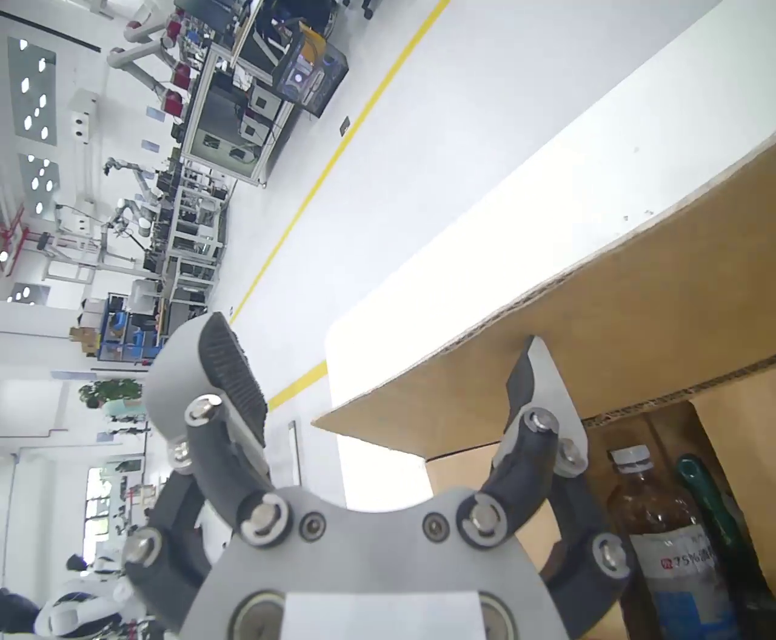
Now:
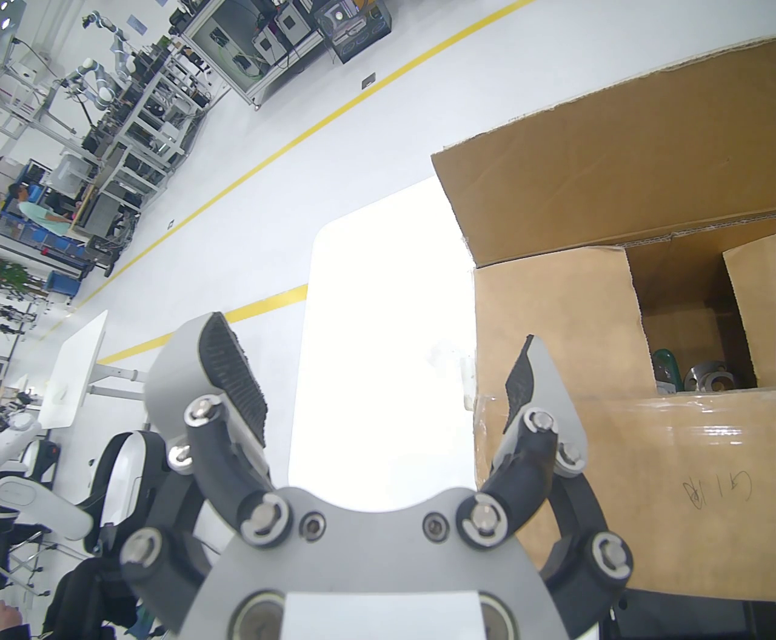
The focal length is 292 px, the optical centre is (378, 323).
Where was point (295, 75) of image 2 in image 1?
[284, 144]
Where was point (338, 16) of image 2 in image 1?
[298, 78]
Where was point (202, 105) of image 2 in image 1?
[223, 198]
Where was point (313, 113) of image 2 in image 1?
[309, 175]
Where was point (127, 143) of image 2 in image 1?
[176, 254]
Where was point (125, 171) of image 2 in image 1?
[183, 278]
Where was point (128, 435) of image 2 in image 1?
hidden
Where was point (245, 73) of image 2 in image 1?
[243, 161]
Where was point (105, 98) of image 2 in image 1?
[145, 226]
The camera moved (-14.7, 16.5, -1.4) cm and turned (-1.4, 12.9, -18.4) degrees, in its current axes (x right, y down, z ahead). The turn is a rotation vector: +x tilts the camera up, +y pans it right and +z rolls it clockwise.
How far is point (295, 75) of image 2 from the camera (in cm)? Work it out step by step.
Same point in image 1: (284, 144)
Lens distortion: too large to triangulate
Depth by eye: about 276.1 cm
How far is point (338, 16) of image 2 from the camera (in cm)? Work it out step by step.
Same point in image 1: (298, 78)
Lens distortion: too large to triangulate
Depth by eye: about 205.2 cm
